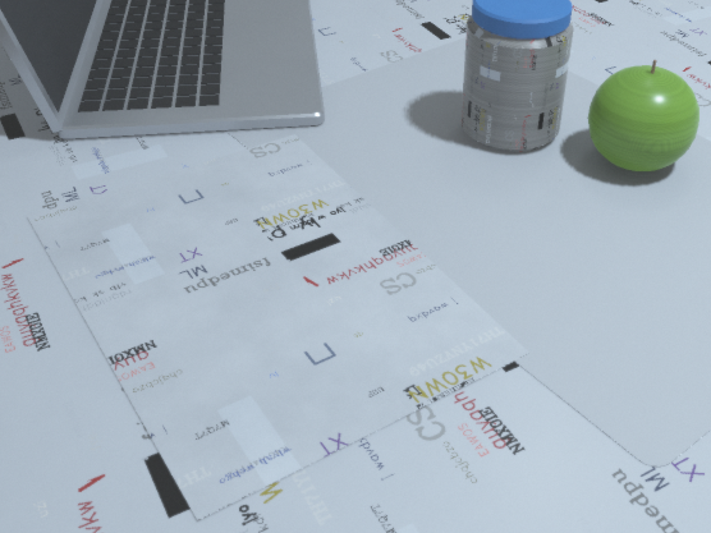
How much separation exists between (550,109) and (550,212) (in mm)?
93

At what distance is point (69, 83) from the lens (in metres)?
0.747

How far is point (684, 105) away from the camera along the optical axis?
61.6 centimetres

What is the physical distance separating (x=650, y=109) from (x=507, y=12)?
12.5cm

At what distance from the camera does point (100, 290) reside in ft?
1.870

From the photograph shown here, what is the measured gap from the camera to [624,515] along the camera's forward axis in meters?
0.428

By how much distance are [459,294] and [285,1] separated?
0.461 metres

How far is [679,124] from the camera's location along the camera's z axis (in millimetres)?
615

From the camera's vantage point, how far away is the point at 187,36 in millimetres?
830

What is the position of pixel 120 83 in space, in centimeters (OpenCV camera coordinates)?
(-19.7, -15.5, 75.8)

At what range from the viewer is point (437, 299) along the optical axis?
0.555 meters

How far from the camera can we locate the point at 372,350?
521mm

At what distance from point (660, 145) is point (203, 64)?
15.84 inches

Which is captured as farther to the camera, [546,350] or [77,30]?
[77,30]

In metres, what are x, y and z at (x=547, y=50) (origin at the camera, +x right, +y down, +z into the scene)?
(0.141, -0.158, 0.630)
